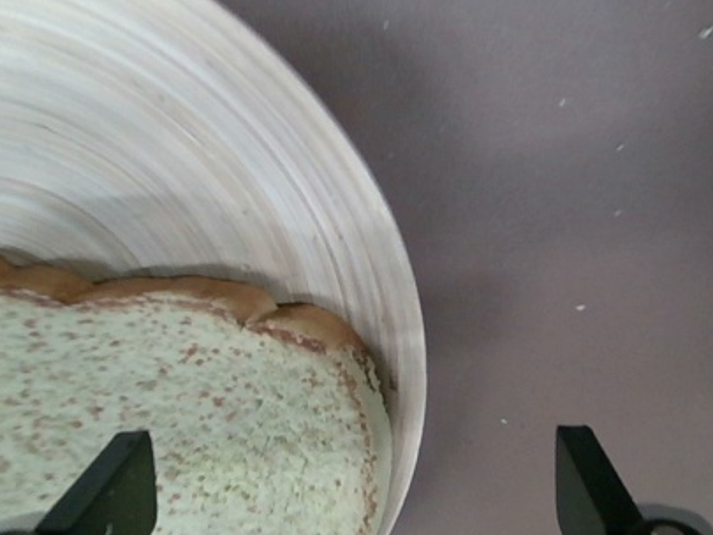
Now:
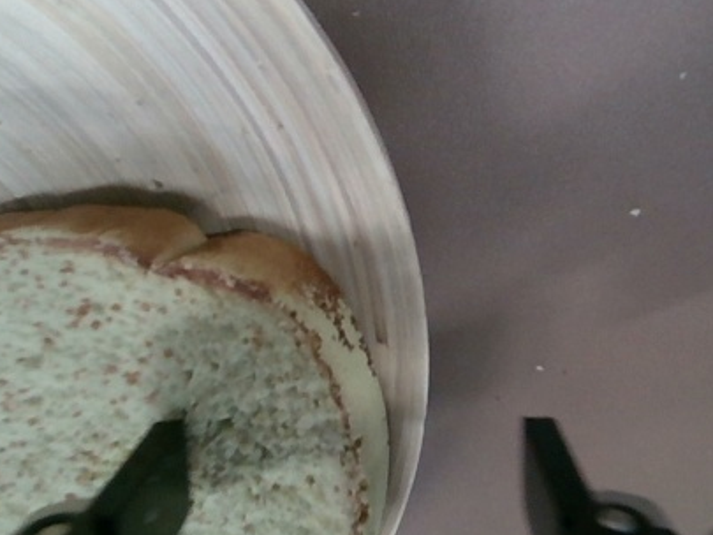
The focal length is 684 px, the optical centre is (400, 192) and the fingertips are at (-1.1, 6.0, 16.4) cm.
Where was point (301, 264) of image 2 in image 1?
[344, 330]
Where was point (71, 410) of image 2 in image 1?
[169, 422]
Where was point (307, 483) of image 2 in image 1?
[335, 485]
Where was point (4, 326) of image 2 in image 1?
[133, 358]
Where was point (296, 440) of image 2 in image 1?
[331, 454]
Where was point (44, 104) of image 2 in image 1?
[177, 207]
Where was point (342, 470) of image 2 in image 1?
[361, 477]
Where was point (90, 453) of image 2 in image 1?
[178, 455]
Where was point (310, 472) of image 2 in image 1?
[338, 477]
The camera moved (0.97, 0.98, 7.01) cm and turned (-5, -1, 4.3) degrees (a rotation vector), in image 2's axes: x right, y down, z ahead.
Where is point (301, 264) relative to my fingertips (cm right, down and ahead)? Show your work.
In image 1: (344, 330)
Lens distortion: small
With the camera's turn undone = (344, 330) rotated by (5, 1, -4.3) degrees = (365, 272)
Disparity in x = 365 - 301 = 64 px
Pixels from centre = 365 - 400 = -35 px
Depth = (focal length × move right - pixels from centre × move ahead) / disparity = (684 × 0.97 - (-35) × 7.01) / 64 = (663.48 - (-245.35)) / 64 = 908.83 / 64 = 14.2 cm
Right of the camera = (x - centre x) × depth / focal length = (301 - 400) × 14.2 / 684 = -2.1 cm
Down from the camera = (y - centre y) × depth / focal length = (264 - 192) × 14.2 / 684 = 1.5 cm
Offset = (right, down, depth) - fingertips = (-2.1, 1.5, 14.2) - (-1.1, 6.0, 16.4) = (-1.0, -4.5, -2.2) cm
Between the fingers? no
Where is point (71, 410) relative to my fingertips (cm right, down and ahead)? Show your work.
In image 1: (169, 422)
Lens distortion: small
With the camera's turn undone = (169, 422) rotated by (5, 1, -4.3) degrees = (203, 372)
Disparity in x = 203 - 71 = 132 px
Pixels from centre = 203 - 400 = -197 px
Depth = (focal length × move right - pixels from centre × move ahead) / disparity = (684 × 0.97 - (-197) × 7.01) / 132 = (663.48 - (-1380.97)) / 132 = 2044.45 / 132 = 15.5 cm
Right of the camera = (x - centre x) × depth / focal length = (71 - 400) × 15.5 / 684 = -7.5 cm
Down from the camera = (y - centre y) × depth / focal length = (410 - 192) × 15.5 / 684 = 4.9 cm
Offset = (right, down, depth) - fingertips = (-7.5, 4.9, 15.5) - (-1.1, 6.0, 16.4) = (-6.4, -1.1, -0.9) cm
Between the fingers? no
